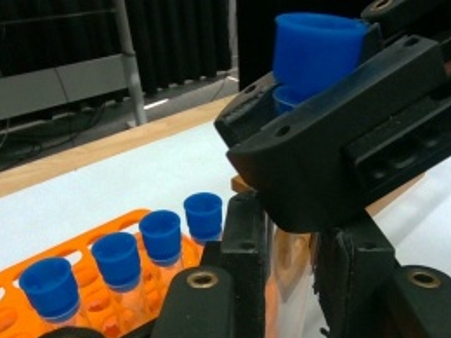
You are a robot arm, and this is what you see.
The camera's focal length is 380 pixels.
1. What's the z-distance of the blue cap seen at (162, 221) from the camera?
152 mm
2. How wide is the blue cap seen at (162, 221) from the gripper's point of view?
14 mm
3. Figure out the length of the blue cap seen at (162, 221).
22 mm
